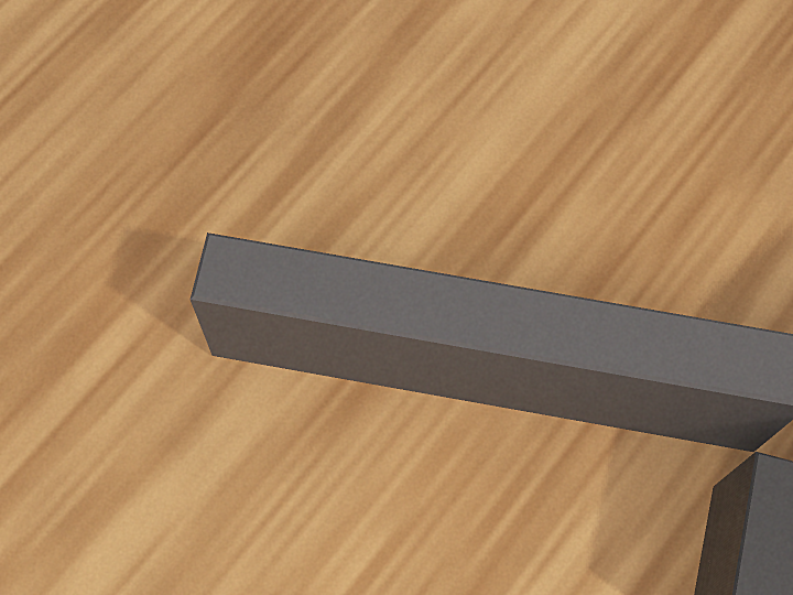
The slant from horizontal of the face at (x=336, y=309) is 0°.
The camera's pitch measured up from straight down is 21°.
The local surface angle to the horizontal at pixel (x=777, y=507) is 0°.
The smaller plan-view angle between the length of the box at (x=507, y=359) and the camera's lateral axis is 10°.
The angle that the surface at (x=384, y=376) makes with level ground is 90°.
